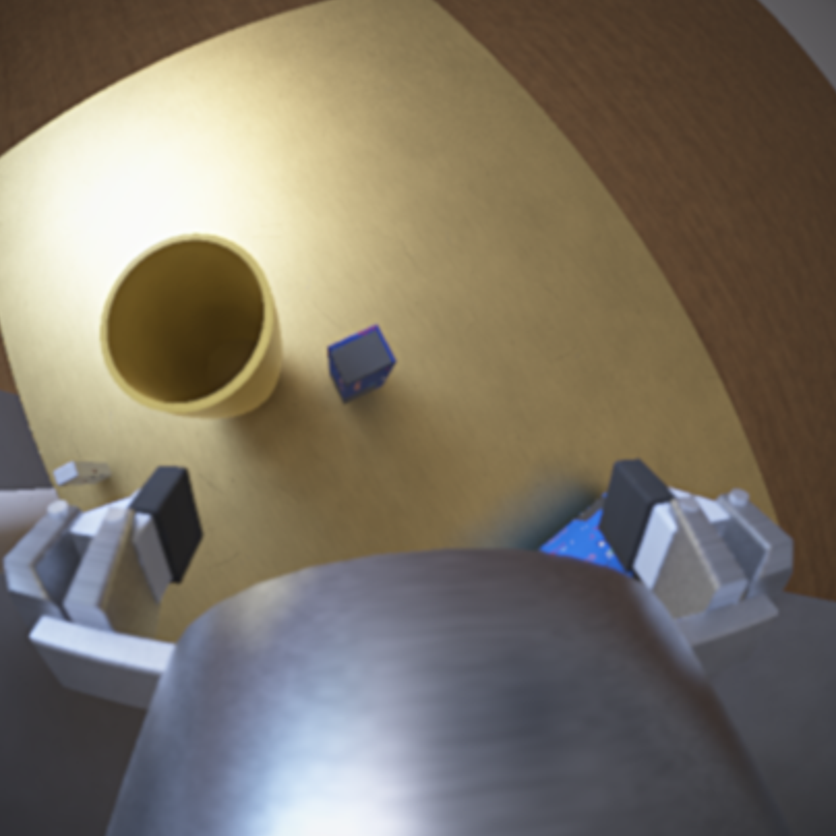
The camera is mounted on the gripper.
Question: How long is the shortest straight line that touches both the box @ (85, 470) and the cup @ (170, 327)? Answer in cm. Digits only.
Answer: 8

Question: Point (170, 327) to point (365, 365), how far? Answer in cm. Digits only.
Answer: 12

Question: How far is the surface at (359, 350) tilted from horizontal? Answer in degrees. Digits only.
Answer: 0

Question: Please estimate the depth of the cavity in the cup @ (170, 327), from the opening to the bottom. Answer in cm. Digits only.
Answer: 13

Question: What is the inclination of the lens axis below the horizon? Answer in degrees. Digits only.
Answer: 79

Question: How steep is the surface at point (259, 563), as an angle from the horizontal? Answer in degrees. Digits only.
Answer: 0

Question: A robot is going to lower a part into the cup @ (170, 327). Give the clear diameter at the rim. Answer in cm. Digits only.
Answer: 8

